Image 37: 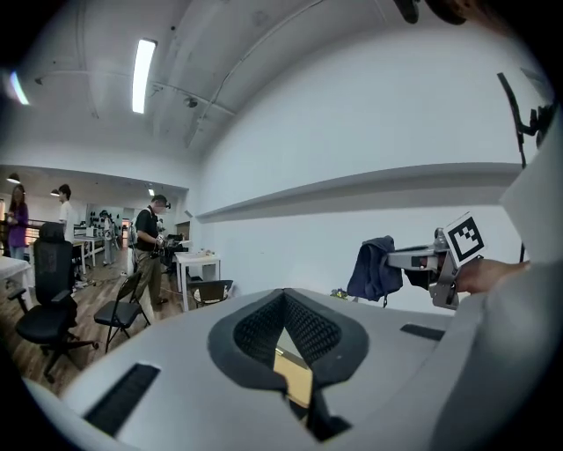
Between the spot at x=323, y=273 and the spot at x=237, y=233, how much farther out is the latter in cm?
71.5
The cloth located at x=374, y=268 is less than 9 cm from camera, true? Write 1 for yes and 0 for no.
0
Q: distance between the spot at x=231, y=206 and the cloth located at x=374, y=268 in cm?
146.8
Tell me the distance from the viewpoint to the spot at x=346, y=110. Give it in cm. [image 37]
57.5
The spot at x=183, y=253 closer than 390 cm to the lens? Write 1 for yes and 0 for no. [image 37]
1
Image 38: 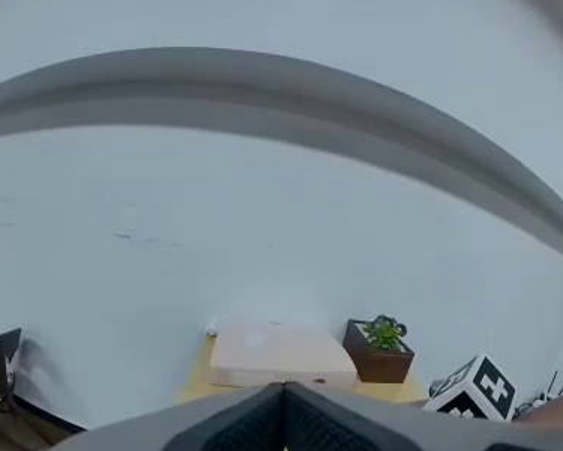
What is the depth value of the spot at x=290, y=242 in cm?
64.7
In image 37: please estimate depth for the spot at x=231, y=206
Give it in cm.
144.2
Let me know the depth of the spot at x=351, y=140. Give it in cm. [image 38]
65.6
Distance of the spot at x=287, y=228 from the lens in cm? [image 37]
102.4
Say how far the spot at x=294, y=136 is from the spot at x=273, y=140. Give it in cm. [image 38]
6.0
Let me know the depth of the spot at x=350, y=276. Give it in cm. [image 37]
70.2
